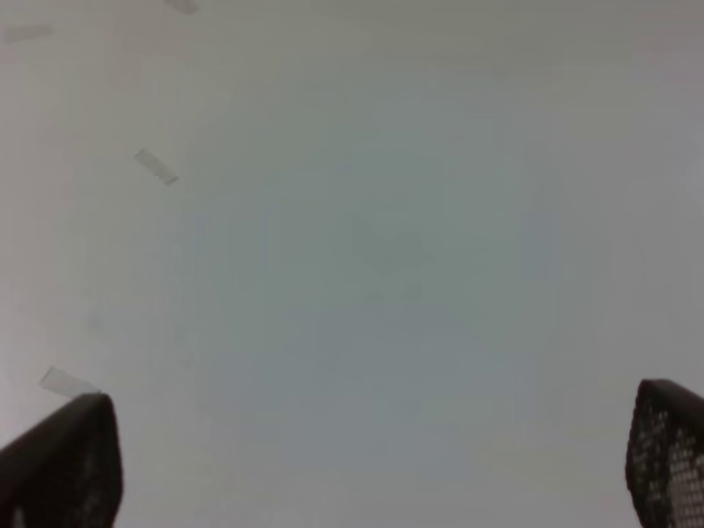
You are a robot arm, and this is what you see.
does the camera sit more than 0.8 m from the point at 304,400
No
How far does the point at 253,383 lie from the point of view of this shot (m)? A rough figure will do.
Approximately 0.35 m
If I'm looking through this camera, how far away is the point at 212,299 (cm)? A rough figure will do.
Approximately 37 cm
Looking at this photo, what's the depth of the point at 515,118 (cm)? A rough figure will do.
Approximately 46 cm
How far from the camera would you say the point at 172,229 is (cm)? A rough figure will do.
Approximately 39 cm
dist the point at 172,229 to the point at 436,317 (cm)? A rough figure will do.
Approximately 16 cm
